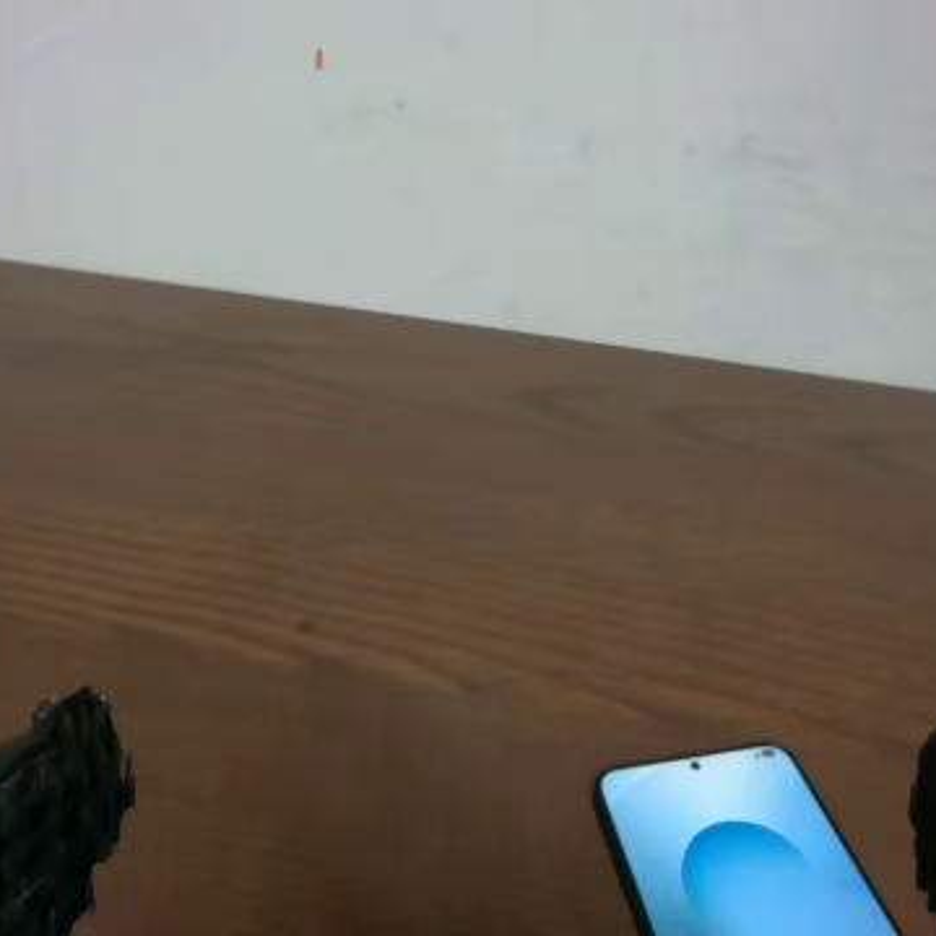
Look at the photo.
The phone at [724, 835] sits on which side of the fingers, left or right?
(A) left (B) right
B
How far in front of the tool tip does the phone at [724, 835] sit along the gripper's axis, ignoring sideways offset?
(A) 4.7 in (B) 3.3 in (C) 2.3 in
A
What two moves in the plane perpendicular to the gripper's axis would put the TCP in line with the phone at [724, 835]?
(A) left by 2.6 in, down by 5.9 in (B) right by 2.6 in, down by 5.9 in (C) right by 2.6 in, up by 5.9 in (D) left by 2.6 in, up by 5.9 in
B
